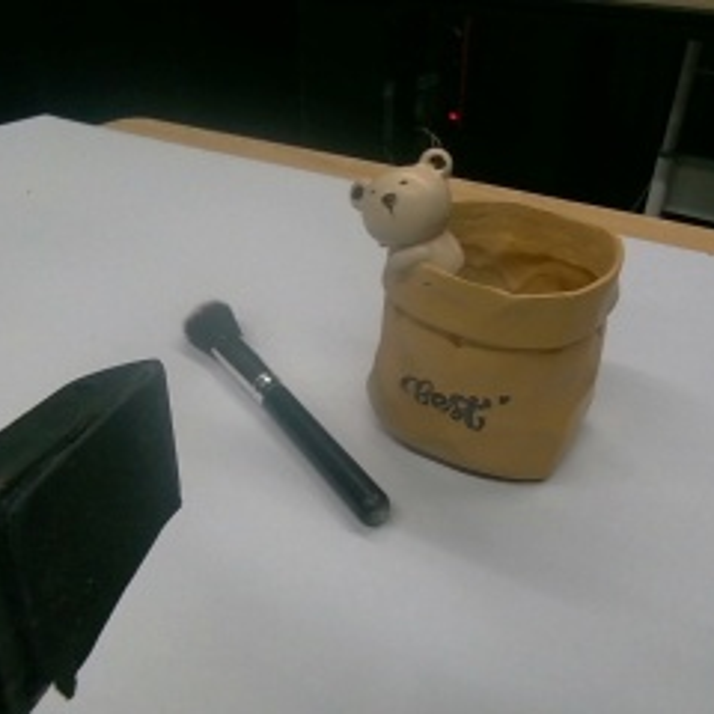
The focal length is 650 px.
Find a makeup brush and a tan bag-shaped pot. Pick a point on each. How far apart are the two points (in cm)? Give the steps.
Makeup brush: pixel (215, 334), depth ≈ 28.2 cm
Tan bag-shaped pot: pixel (495, 331), depth ≈ 19.2 cm
Difference across the image ≈ 11.3 cm
Depth difference = 28.2 − 19.2 = 9.0 cm
Straight-line distance = √(difference across the image² + depth difference²) = √(11.3² + 9.0²) = 14.4 cm
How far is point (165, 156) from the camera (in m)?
0.515
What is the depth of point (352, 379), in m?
0.279
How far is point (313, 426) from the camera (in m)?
0.235
